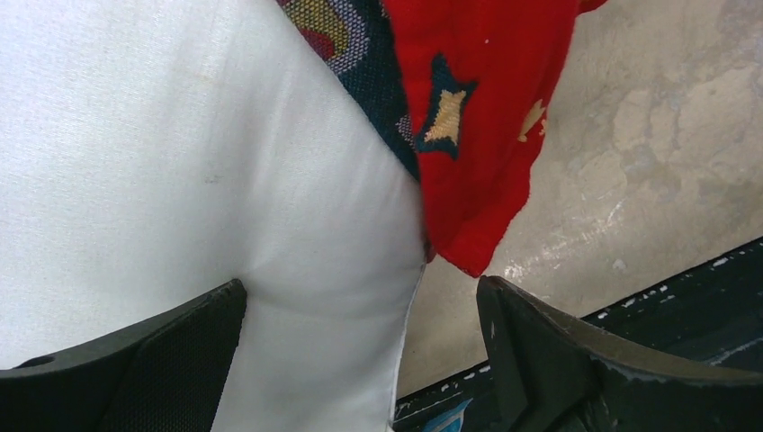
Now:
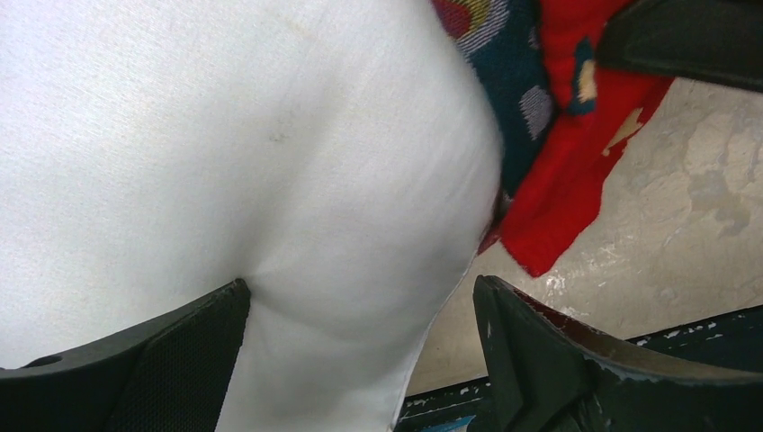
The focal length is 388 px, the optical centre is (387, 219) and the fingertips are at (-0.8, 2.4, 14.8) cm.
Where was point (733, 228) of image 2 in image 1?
[668, 194]
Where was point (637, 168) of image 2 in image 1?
[571, 153]
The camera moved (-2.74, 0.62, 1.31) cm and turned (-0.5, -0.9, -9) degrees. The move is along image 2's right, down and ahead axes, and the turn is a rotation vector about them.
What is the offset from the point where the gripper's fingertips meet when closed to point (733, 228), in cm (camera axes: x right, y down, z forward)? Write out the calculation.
In image 1: (668, 194)
Lens distortion: small
Corrected for the turn = (668, 194) rotated by (0.5, 0.9, 9) degrees = (678, 236)
Shift in x = 678 − 733 = -55 px
Pixels from centre = 678 − 387 = 291 px
Depth = (focal length × move right − pixels from centre × move ahead) / shift = (388 × (-2.74) − 291 × 1.31) / (-55) = (-1063.12 − 381.21) / (-55) = -1444.33 / (-55) = 26.3 cm
Right of the camera ≈ 23.8 cm
Down from the camera ≈ 0.6 cm
From the fingertips = (right, down, depth) − fingertips = (23.8, 0.6, 26.3) − (-0.8, 2.4, 14.8) = (24.6, -1.8, 11.5) cm
Would closing now pinch that exact spot? no
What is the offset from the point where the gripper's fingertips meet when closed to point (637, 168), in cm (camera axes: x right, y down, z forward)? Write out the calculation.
In image 1: (571, 153)
Lens distortion: small
Corrected for the turn = (571, 153) rotated by (0.5, 0.9, 9) degrees = (587, 179)
Shift in x = 587 − 637 = -50 px
Pixels from centre = 587 − 387 = 200 px
Depth = (focal length × move right − pixels from centre × move ahead) / shift = (388 × (-2.74) − 200 × 1.31) / (-50) = (-1063.12 − 262) / (-50) = -1325.12 / (-50) = 26.5 cm
Right of the camera ≈ 17.3 cm
Down from the camera ≈ -3.5 cm
From the fingertips = (right, down, depth) − fingertips = (17.3, -3.5, 26.5) − (-0.8, 2.4, 14.8) = (18.1, -5.9, 11.7) cm
Would closing now pinch that exact spot? no
